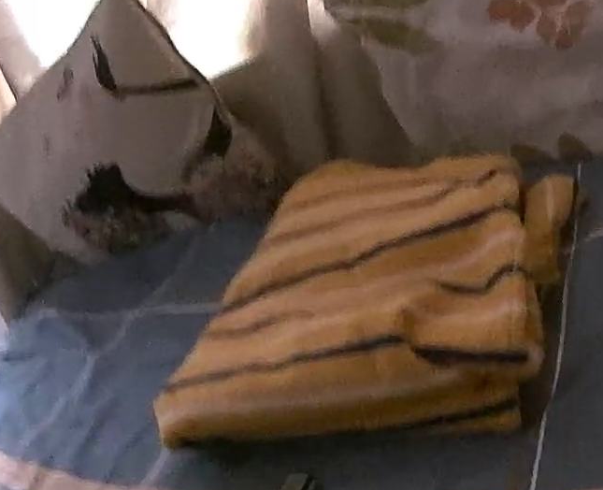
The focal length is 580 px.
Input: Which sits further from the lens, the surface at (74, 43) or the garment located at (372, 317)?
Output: The surface at (74, 43), by depth.
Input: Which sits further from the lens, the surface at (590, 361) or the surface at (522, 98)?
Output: The surface at (522, 98), by depth.
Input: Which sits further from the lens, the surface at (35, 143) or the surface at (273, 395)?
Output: The surface at (35, 143), by depth.
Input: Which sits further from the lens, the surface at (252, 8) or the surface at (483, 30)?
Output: The surface at (252, 8), by depth.
